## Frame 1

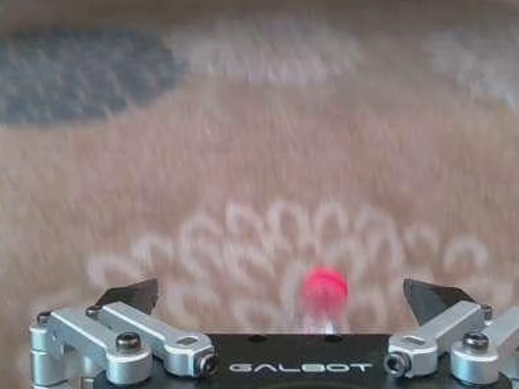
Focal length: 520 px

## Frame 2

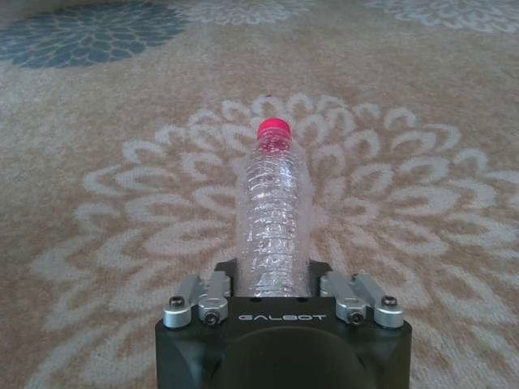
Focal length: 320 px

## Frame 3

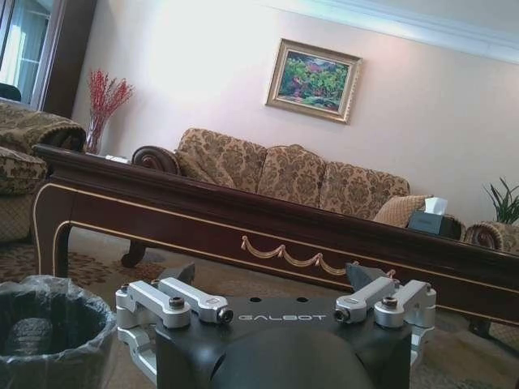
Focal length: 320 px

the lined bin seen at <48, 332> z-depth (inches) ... 21
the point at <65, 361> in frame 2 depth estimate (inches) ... 8
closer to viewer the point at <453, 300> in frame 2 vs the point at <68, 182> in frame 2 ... point at <453, 300> in frame 2
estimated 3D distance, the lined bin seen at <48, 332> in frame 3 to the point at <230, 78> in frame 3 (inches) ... 112
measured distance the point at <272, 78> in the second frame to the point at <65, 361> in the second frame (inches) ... 16
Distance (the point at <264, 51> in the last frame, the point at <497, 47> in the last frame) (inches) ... 89
